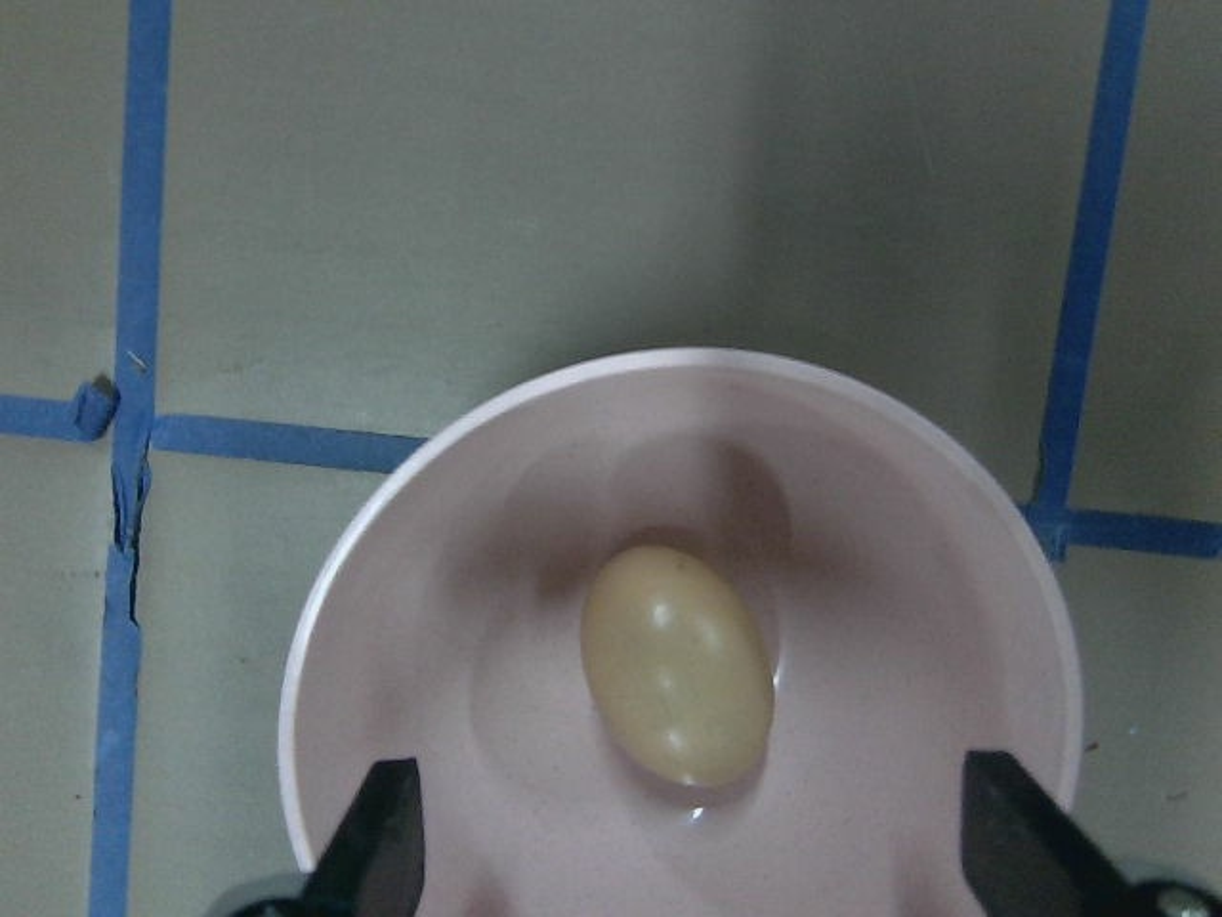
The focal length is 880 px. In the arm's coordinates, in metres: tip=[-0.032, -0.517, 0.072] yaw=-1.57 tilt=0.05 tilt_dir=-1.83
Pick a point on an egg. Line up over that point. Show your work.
Egg: at (676, 667)
Going straight down, the gripper lands at: (665, 703)
Gap right in the image: about 0.003 m
Gap up in the image: about 0.008 m
Image right, in the arm's axes = (cos(yaw), sin(yaw)) = (cos(-1.57), sin(-1.57)) = (0.001, -1.000)
Image up, in the arm's axes = (-sin(yaw), cos(yaw)) = (1.000, 0.001)
Move = gap right * image right + gap up * image up = 0.003 * (0.001, -1.000) + 0.008 * (1.000, 0.001) = (0.008, -0.003) m
Target = tip + move = (-0.032, -0.517) + (0.008, -0.003) = (-0.024, -0.520) m
Length of the move = sqrt(0.008^2 + (-0.003)^2) = 0.009 m
Lined up before the move (within 0.02 m)? 0.009 < 0.02, so yes
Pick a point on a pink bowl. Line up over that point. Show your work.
Pink bowl: at (898, 583)
Going straight down, the gripper lands at: (665, 703)
Gap right in the image: about 0.054 m
Gap up in the image: about 0.025 m
Image right, in the arm's axes = (cos(yaw), sin(yaw)) = (cos(-1.57), sin(-1.57)) = (0.001, -1.000)
Image up, in the arm's axes = (-sin(yaw), cos(yaw)) = (1.000, 0.001)
Move = gap right * image right + gap up * image up = 0.054 * (0.001, -1.000) + 0.025 * (1.000, 0.001) = (0.025, -0.054) m
Target = tip + move = (-0.032, -0.517) + (0.025, -0.054) = (-0.007, -0.571) m
Length of the move = sqrt(0.025^2 + (-0.054)^2) = 0.060 m
Lined up before the move (within 0.02 m)? 0.060 >= 0.02, so no
